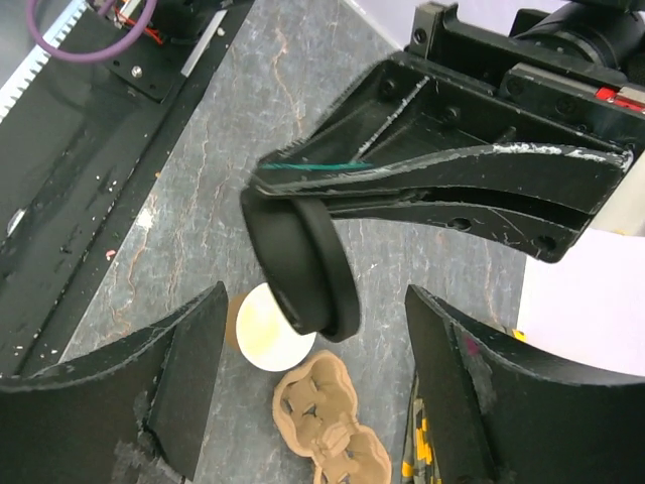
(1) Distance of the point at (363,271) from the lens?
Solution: Roughly 57.7 centimetres.
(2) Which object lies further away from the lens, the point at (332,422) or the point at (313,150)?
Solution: The point at (332,422).
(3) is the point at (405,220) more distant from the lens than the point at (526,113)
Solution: Yep.
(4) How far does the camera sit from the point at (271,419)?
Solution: Roughly 46.9 centimetres.
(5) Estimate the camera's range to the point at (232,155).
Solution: Roughly 48.4 centimetres.
